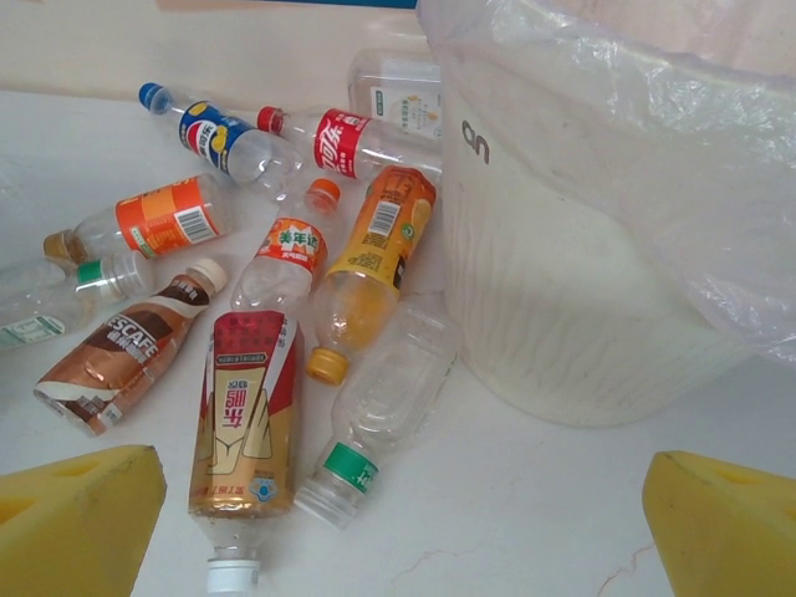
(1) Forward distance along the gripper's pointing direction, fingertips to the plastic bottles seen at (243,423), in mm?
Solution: Around 177 millimeters.
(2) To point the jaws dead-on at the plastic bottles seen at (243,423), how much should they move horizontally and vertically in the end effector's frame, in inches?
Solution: Left by 4.0 inches, down by 5.6 inches.
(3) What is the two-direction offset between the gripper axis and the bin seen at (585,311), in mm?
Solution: Right by 87 millimeters, down by 37 millimeters.
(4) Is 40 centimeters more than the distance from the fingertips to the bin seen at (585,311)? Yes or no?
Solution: Yes.
